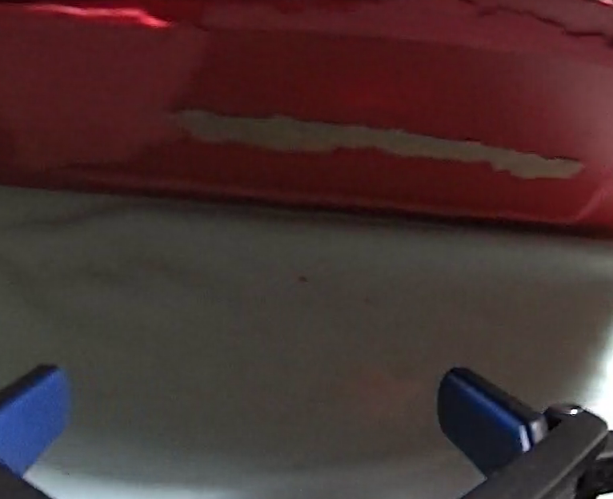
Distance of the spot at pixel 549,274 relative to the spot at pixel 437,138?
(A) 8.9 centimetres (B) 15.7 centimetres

A

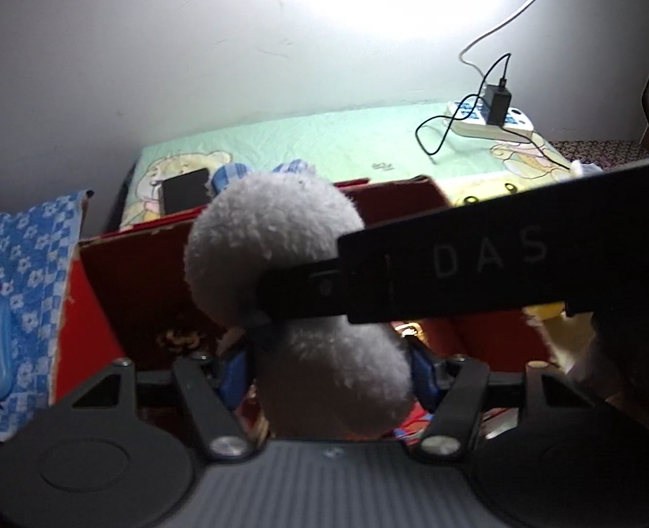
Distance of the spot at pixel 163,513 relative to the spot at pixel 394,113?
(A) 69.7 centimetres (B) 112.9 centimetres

A

